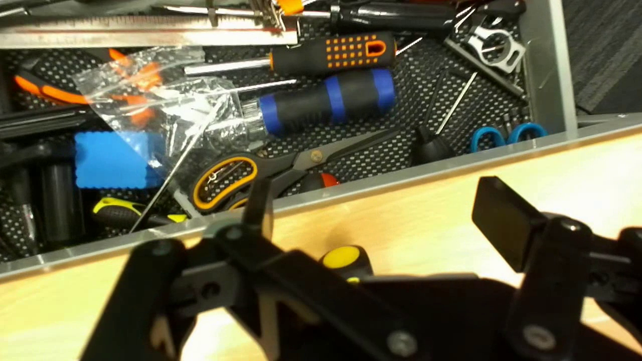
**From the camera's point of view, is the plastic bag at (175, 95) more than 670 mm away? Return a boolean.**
false

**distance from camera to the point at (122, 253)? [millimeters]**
Depth: 223 mm.

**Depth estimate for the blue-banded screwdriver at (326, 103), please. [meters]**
Roughly 0.32 m from the viewpoint.

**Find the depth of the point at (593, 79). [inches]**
Estimated at 42 in.

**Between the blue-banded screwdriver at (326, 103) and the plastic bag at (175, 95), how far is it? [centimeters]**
13 cm or so.

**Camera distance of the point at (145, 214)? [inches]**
Looks like 13 in.

